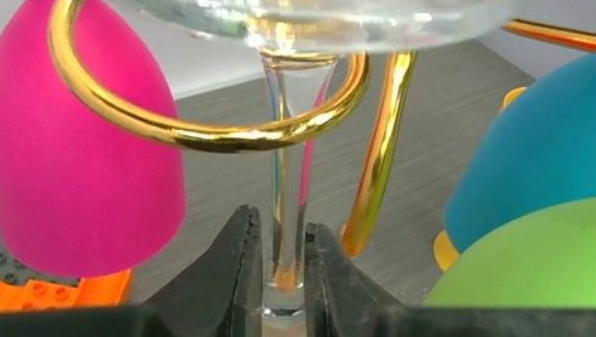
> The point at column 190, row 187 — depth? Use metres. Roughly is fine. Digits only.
0.52
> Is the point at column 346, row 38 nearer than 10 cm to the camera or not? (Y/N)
Y
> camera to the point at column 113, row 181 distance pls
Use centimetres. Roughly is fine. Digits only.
21
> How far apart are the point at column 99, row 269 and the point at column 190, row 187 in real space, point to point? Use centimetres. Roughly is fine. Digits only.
29
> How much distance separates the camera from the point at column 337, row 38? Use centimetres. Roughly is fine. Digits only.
8
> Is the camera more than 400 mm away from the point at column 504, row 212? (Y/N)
N
